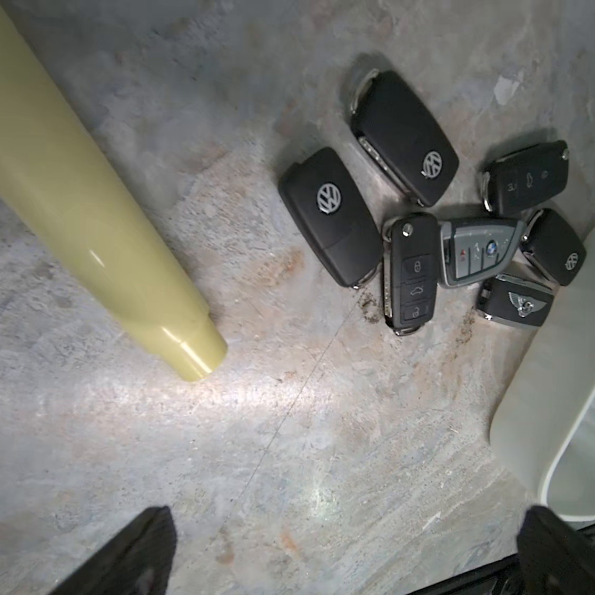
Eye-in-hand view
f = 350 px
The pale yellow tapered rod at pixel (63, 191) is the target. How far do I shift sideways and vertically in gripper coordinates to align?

left: 8.9 cm, up: 7.2 cm

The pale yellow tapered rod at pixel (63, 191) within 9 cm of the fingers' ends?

no

